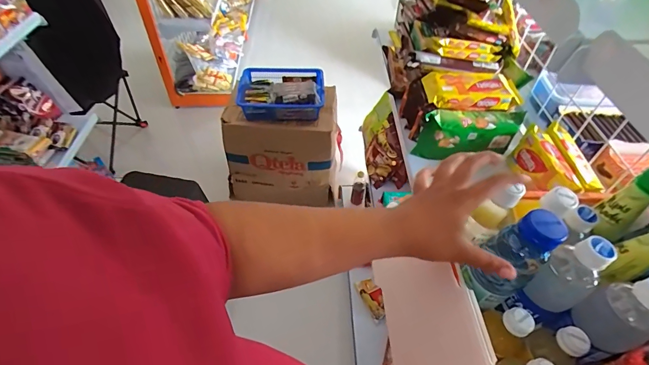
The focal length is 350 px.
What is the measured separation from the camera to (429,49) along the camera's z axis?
0.765 metres

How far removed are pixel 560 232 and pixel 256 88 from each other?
1.240 metres

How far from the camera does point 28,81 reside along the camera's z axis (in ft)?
4.445

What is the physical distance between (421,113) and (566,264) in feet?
1.361

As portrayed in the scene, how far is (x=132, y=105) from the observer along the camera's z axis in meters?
2.084

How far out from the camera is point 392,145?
1.073m

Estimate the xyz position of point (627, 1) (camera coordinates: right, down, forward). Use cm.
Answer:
(30.7, -18.3, 35.2)

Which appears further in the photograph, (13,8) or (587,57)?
(13,8)

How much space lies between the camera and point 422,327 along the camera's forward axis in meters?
0.493

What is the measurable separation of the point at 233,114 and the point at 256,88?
14.8 centimetres

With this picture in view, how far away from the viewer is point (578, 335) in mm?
373

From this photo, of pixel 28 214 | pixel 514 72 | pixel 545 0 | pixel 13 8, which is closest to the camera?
pixel 28 214

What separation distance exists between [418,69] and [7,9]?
1.216 metres

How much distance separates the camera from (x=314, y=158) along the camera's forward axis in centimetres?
145.1

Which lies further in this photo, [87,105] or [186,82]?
[186,82]

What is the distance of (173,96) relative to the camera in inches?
87.28

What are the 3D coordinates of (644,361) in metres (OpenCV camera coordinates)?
(0.313, 0.174, 0.339)

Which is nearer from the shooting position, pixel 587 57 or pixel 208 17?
pixel 587 57

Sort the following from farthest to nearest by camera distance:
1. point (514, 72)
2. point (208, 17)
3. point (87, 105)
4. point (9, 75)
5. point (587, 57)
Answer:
point (208, 17), point (87, 105), point (9, 75), point (514, 72), point (587, 57)

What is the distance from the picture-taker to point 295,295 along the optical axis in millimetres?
1721

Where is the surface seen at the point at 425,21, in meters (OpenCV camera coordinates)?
(0.265, -0.426, 0.916)

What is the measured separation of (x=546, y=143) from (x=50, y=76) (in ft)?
5.629

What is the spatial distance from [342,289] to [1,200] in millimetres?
1624
